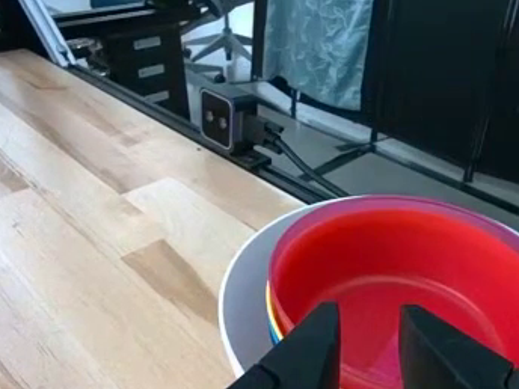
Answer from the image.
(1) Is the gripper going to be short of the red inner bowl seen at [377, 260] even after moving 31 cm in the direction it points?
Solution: Nope
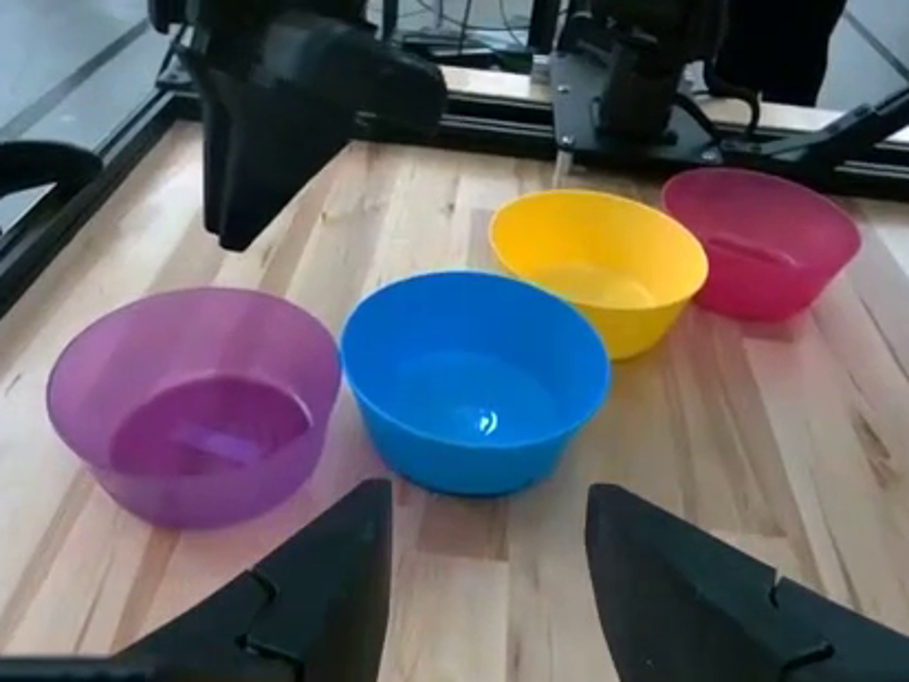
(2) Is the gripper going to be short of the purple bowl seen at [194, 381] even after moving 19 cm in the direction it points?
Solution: Yep
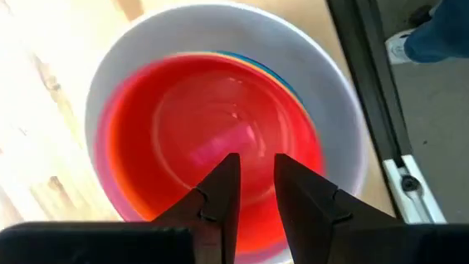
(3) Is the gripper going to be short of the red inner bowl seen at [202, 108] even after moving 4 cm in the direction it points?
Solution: Yep
